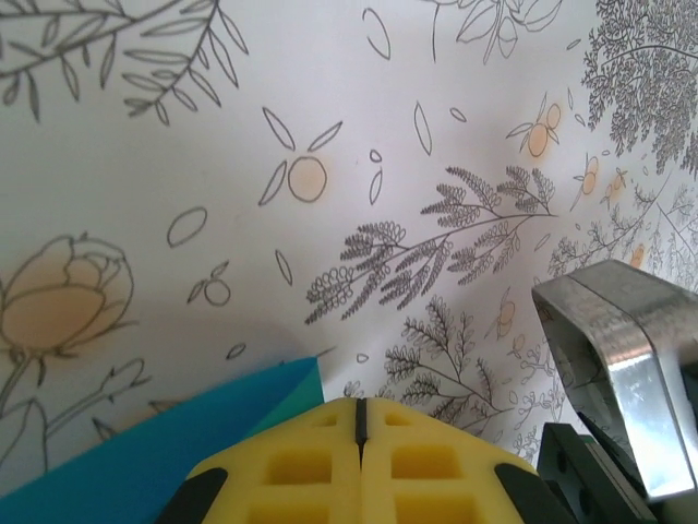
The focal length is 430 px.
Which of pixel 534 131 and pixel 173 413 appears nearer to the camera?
pixel 173 413

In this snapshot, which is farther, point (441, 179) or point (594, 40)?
point (594, 40)

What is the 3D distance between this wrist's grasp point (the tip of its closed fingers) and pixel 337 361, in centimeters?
1.6

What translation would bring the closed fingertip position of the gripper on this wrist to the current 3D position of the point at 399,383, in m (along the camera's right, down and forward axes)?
(0.012, 0.001, 0.029)

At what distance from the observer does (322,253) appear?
0.093m

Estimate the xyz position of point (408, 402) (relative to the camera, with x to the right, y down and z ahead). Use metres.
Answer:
(0.017, 0.042, 0.128)

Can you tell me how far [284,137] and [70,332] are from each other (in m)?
0.049

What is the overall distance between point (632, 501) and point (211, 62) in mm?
145

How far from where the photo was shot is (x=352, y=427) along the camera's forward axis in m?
0.075

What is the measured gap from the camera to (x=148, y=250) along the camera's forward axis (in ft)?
0.230

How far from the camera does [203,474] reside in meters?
0.061

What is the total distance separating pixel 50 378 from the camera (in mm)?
65

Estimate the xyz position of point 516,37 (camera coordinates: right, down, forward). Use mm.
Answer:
(46, -63, 118)

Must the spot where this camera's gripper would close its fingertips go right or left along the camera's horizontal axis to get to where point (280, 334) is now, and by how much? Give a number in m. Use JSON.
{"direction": "left", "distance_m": 0.017}

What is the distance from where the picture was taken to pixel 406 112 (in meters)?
0.099

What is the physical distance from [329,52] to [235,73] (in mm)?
21

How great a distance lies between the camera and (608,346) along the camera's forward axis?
0.270ft

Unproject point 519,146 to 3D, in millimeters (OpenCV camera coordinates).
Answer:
(52, -36, 132)

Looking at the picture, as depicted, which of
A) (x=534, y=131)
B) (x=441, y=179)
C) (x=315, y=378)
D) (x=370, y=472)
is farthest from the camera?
(x=534, y=131)

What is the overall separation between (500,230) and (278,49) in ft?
0.296

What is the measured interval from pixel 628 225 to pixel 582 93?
9.3cm

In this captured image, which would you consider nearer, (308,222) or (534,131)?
(308,222)

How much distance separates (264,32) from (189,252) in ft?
0.133

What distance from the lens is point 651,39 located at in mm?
175

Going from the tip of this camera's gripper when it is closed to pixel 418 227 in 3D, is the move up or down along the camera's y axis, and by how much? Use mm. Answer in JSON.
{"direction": "up", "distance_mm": 43}

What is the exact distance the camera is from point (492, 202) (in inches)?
5.11

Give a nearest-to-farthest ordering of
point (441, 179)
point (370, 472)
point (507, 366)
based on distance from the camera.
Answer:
point (370, 472), point (441, 179), point (507, 366)
